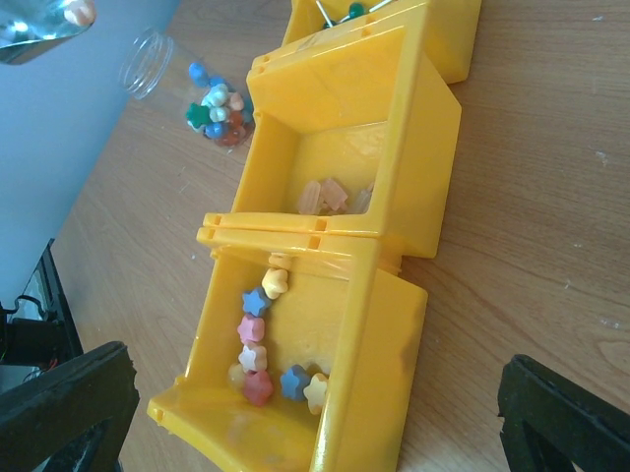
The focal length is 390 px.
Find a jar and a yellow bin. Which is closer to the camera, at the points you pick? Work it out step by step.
Jar: at (162, 76), depth ≈ 33.4 cm
Yellow bin: at (346, 322), depth ≈ 16.1 cm
Compare the depths: 16.1 < 33.4
Closer to the camera: yellow bin
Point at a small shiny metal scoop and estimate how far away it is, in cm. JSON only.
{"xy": [33, 25], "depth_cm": 32.0}
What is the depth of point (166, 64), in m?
0.332
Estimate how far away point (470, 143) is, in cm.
23.7
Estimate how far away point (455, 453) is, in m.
0.190
